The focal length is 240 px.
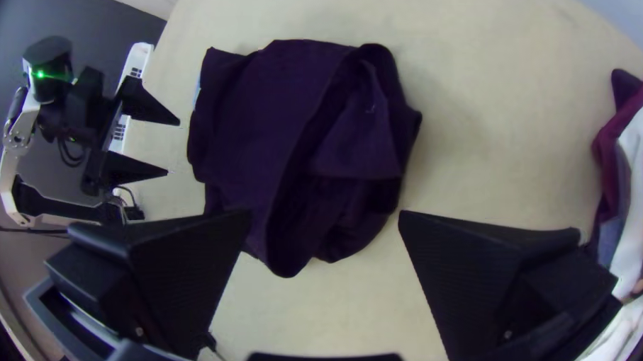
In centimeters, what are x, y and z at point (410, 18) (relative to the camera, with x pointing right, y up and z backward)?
(9.5, 17.2, -20.5)

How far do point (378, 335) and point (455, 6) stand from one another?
1.223 feet

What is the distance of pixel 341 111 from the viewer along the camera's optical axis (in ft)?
0.57

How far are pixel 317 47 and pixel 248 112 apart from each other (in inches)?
4.10

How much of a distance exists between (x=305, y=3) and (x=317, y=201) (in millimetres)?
269

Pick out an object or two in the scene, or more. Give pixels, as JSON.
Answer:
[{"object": "shirt", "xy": [283, 133]}]

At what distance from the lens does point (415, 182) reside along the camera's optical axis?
21.4 cm

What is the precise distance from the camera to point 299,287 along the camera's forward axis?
0.908ft

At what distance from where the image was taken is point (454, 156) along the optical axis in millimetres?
196

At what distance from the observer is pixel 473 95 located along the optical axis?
0.600 ft

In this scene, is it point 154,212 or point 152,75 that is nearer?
point 154,212

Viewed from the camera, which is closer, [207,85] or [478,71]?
[478,71]

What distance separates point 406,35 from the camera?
0.687 ft

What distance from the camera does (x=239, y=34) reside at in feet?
1.08

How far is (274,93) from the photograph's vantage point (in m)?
0.22

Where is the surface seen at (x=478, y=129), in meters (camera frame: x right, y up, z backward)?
(0.141, 0.042, -0.184)

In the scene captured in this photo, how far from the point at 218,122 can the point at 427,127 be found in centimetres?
23.9

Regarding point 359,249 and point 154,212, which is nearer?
point 359,249
